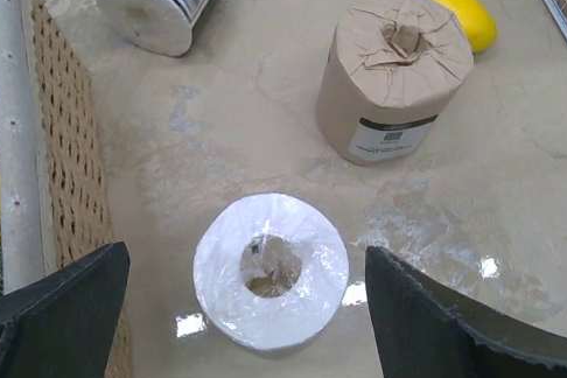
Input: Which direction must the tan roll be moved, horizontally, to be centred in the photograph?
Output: left
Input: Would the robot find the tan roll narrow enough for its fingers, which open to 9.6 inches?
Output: yes
